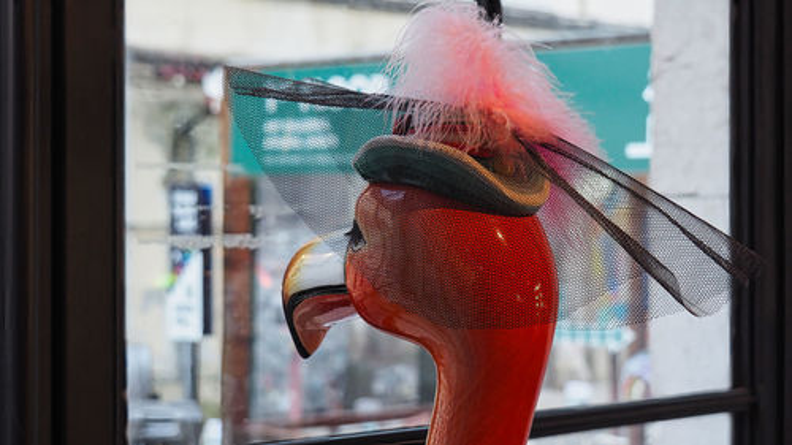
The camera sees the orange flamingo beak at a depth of 1.5 meters.
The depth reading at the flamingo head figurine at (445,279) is 1.4 meters.
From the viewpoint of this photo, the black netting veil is 1.4 meters away.
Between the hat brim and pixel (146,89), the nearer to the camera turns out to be the hat brim.
